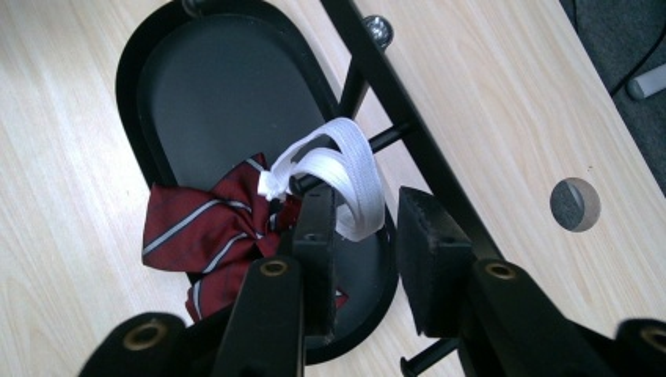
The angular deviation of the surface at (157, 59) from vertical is 83 deg.
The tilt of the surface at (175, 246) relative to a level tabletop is 9 deg.
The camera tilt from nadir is 8 deg.
